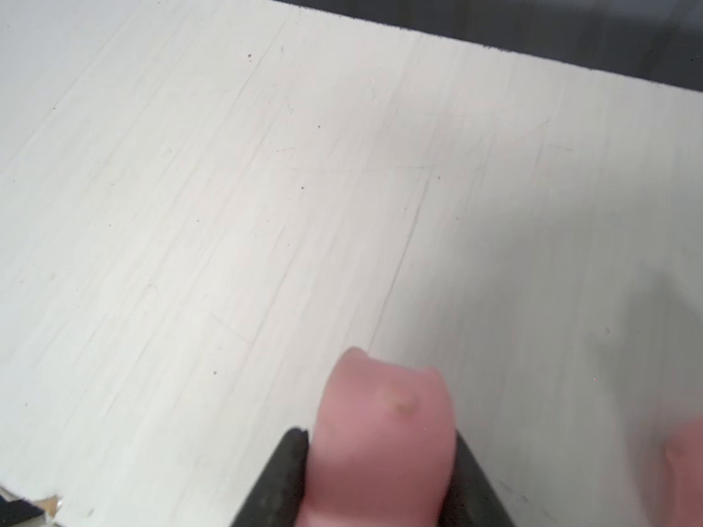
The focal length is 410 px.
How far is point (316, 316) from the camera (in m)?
0.133
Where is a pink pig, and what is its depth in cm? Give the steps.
Pixel: (359, 482)
Edge pixels: (307, 467), (451, 474)
Span in pixels = sqrt((451 - 307)**2 + (474 - 467)**2) = 144 px
Physical span ~ 2.6 cm
Distance from the camera = focal length * physical span / span in pixels = 410 * 2.6 / 144 = 7.4 cm
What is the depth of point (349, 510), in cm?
7.1
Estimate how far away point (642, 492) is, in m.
0.106
